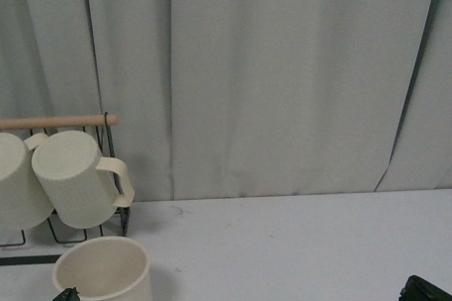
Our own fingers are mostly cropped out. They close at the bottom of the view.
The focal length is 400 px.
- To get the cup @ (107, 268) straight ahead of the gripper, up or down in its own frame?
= down
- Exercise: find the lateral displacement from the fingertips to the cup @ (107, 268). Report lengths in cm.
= left 10.3
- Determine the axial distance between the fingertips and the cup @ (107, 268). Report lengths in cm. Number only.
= 26.4
